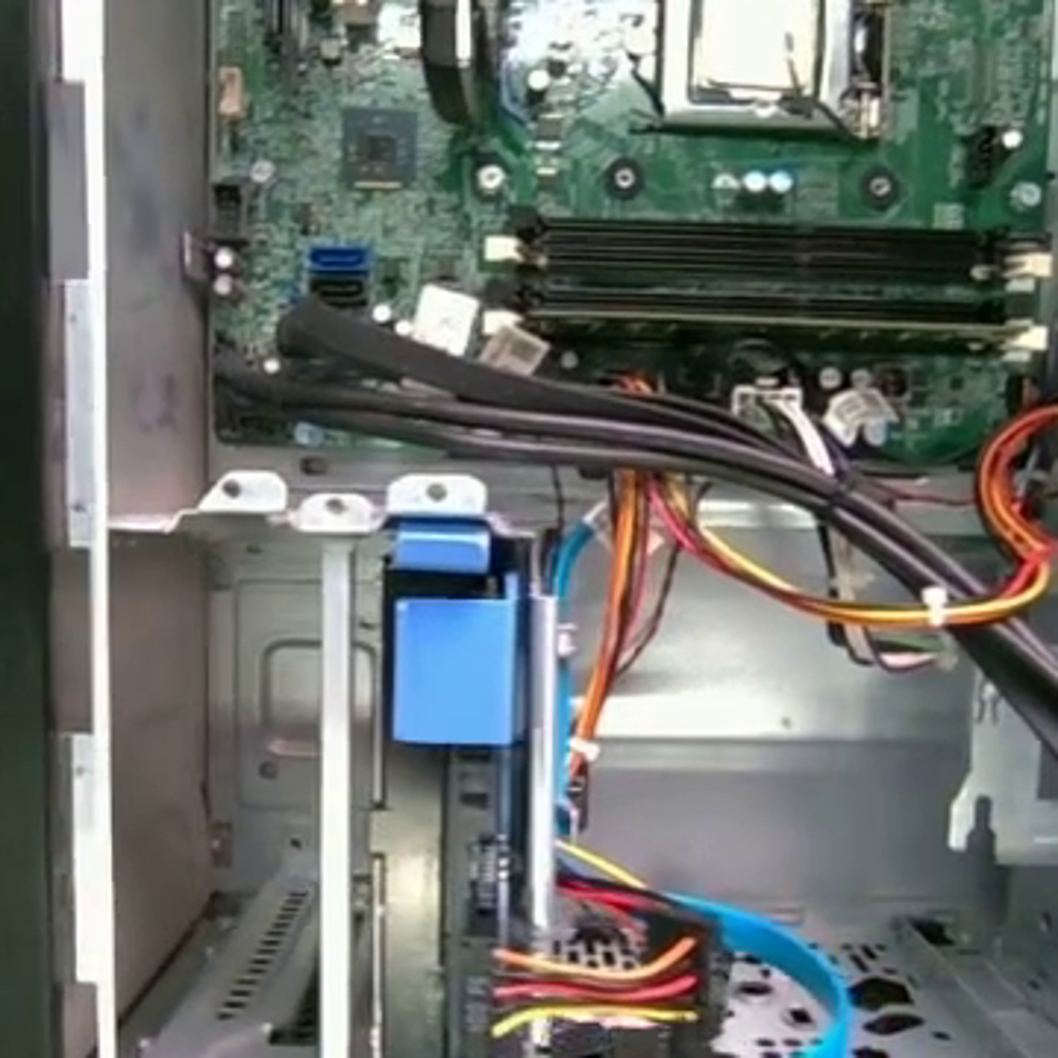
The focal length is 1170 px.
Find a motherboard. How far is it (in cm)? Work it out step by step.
Position in the image: (712, 145)
Endpoints: (214, 163), (1046, 179)
Apparent size = sqrt((1046 - 214)^2 + (179 - 163)^2) = 832 px
Physical size: about 24.3 cm
Depth = focal length * physical size / apparent size = 1170 * 24.3 / 832 = 34.2 cm
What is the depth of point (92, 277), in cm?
19.2
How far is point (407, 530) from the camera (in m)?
0.21
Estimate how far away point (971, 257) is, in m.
0.33
